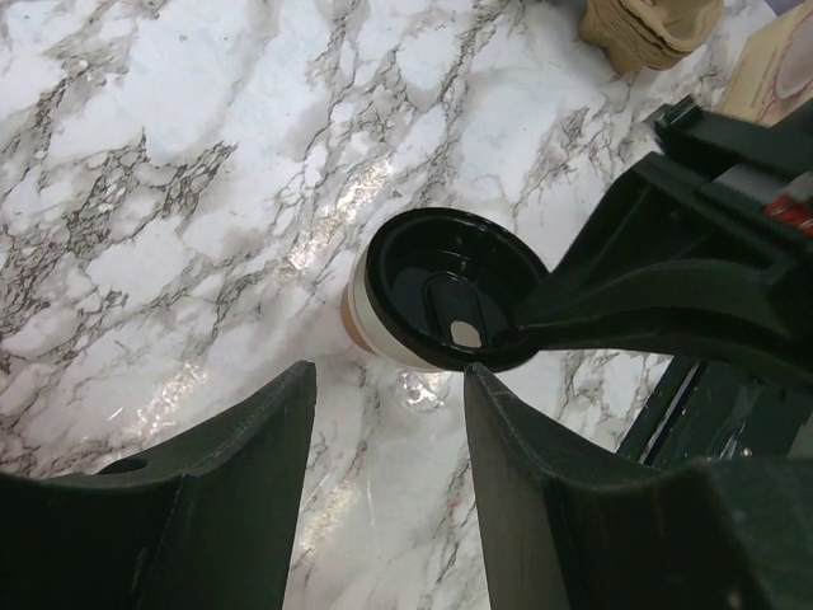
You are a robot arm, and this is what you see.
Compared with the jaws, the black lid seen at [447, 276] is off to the right.
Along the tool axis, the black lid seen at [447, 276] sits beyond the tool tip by 8.8 cm.
